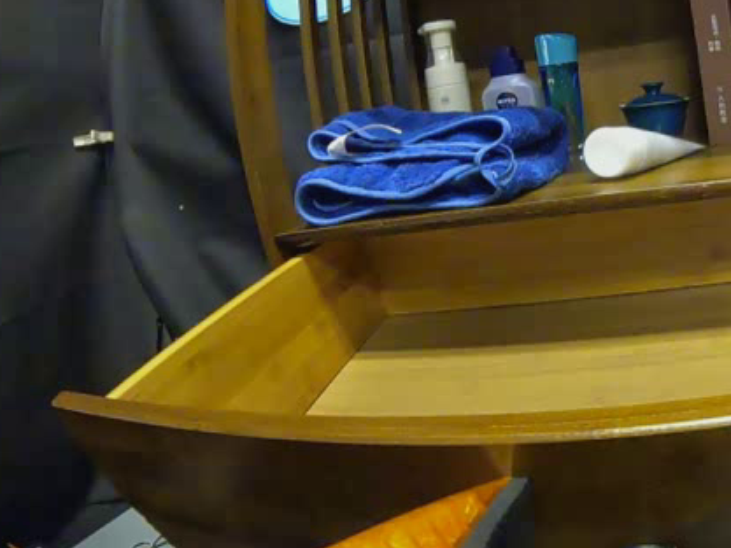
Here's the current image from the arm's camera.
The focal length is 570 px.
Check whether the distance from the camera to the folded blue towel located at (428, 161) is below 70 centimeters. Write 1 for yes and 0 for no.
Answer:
1
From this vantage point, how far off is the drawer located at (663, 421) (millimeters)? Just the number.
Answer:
118
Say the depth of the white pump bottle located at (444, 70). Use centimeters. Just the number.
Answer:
56.2
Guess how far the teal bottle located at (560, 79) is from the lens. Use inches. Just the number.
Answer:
19.7
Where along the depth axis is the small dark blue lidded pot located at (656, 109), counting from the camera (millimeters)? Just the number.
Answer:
472
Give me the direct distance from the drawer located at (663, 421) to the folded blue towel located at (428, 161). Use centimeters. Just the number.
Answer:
29.7
